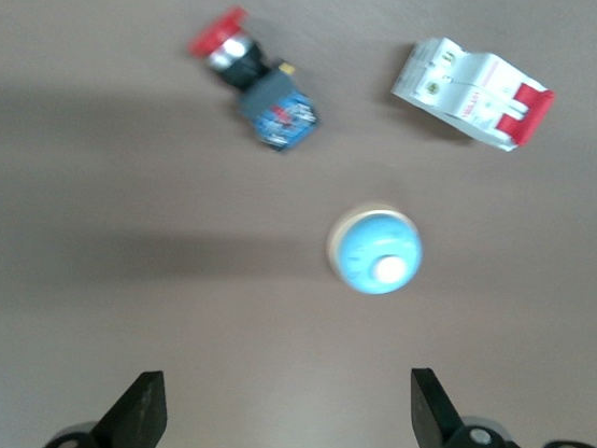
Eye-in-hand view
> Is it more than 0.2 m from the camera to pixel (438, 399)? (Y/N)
N
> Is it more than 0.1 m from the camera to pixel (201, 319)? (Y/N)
Y
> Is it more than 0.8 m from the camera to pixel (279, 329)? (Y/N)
N
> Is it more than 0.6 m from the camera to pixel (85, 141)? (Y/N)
N
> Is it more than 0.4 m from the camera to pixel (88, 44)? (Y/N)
N
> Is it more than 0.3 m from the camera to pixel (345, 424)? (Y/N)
Y
